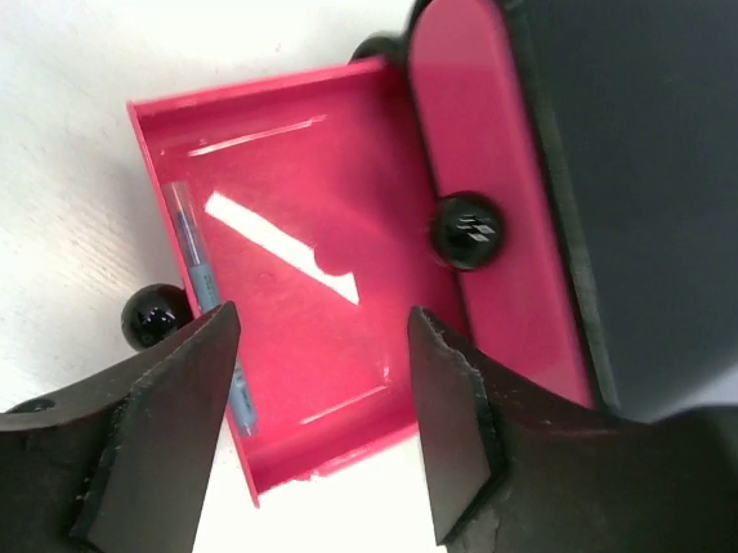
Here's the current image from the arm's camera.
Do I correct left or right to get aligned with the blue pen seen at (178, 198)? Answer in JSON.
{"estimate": "left"}
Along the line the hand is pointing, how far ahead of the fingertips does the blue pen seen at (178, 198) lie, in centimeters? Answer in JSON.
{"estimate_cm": 8.0}
